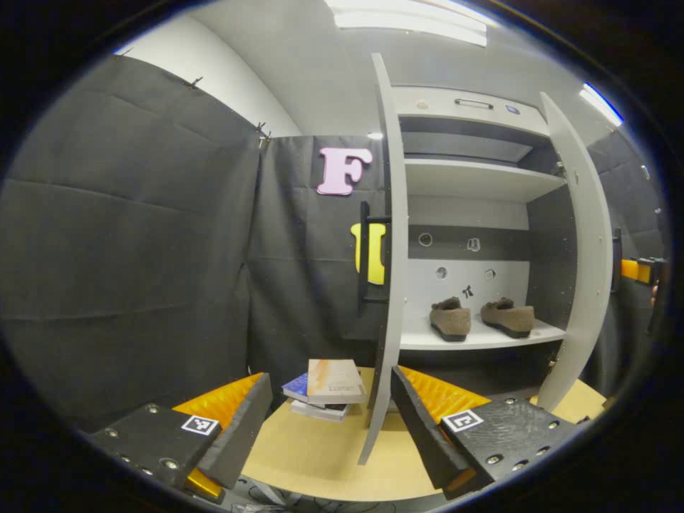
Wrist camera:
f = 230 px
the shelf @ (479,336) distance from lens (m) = 0.475
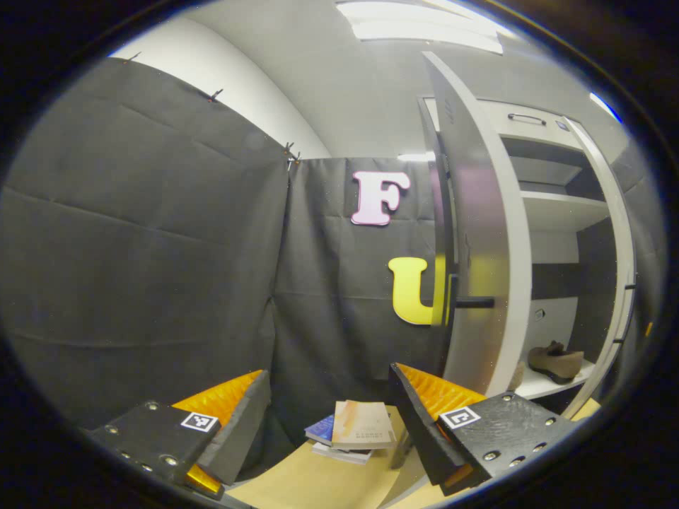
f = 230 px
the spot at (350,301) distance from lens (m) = 1.010
